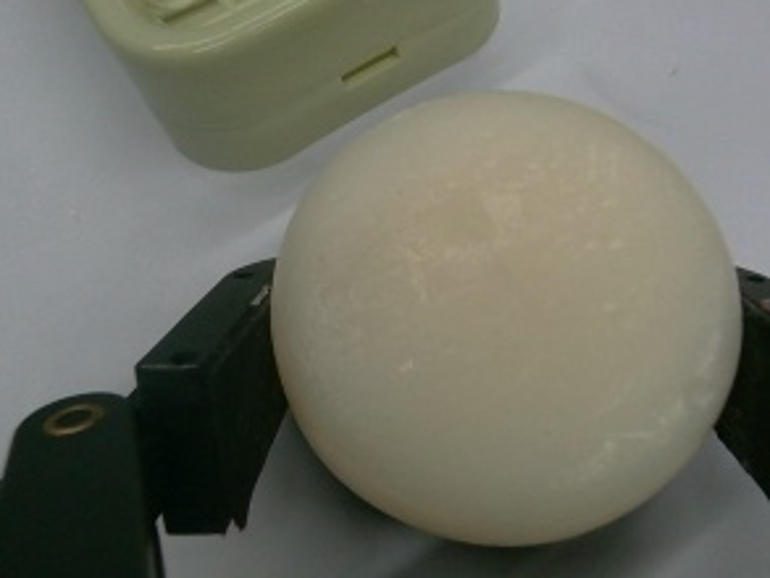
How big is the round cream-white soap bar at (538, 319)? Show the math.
Real size: about 6.0 cm
Endpoints: (274, 319), (739, 319)
Apparent size = 739 - 274 = 465 px
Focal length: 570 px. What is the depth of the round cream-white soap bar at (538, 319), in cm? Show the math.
Distance = focal length * real size / apparent size = 570 * 6.0 / 465 = 7.4 cm
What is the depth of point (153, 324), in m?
0.11
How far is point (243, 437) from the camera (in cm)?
7.2
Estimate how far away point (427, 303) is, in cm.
7.0
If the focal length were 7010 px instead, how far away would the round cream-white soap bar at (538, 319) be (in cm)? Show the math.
Distance = focal length * real size / apparent size = 7010 * 6.0 / 465 = 90.5 cm
